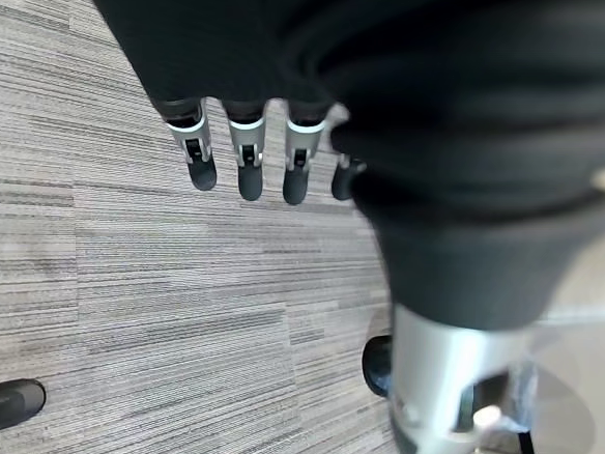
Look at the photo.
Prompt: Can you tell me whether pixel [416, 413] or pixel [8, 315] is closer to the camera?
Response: Pixel [416, 413]

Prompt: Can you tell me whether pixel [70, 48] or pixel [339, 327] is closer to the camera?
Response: Pixel [70, 48]

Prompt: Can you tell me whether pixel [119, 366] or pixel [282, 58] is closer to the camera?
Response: Pixel [282, 58]

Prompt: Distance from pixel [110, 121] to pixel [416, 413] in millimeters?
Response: Approximately 691 mm

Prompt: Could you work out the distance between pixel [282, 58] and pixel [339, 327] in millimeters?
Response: Approximately 780 mm

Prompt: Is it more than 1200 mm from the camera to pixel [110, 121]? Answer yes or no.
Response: No

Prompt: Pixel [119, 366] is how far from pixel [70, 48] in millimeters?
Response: Approximately 571 mm

